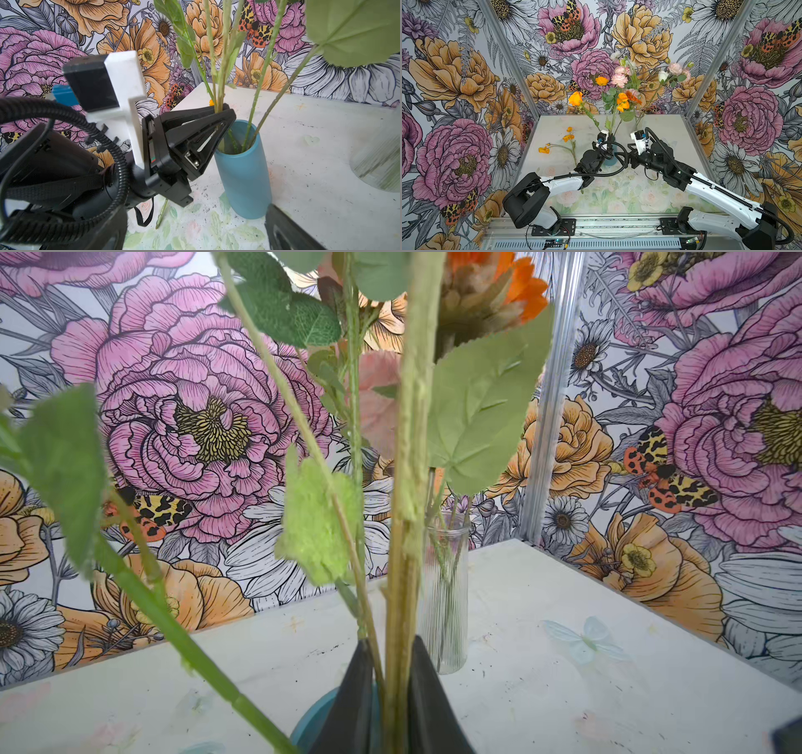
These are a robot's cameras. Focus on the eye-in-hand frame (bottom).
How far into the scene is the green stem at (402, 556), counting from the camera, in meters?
0.070 meters

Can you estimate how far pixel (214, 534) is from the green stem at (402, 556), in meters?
0.495 meters

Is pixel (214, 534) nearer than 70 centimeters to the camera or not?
yes

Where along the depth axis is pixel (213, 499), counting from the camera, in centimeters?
45.1 centimeters

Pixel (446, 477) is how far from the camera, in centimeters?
15.9 centimeters

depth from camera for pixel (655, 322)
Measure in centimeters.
51.2 centimeters

